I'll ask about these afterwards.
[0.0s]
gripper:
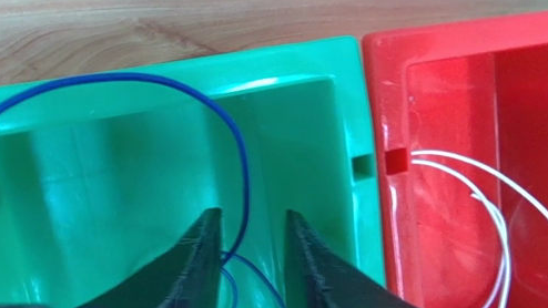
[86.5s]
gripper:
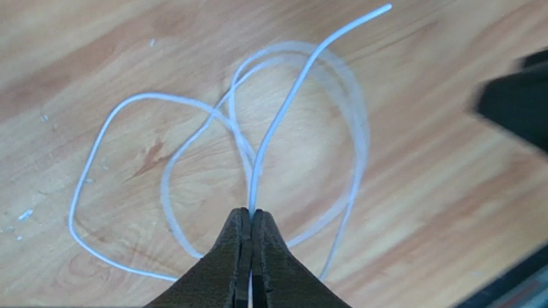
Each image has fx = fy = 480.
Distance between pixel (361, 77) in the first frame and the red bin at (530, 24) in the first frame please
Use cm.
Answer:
around 5.6cm
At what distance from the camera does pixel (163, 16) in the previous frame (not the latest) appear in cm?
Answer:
around 18.2cm
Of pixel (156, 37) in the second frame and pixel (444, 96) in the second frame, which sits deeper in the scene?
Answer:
pixel (444, 96) in the second frame
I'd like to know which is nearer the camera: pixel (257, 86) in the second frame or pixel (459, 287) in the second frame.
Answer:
pixel (257, 86) in the second frame
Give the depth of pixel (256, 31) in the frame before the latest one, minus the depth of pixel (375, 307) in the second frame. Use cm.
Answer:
-13.2cm
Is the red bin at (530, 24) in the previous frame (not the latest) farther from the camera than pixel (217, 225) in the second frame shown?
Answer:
no
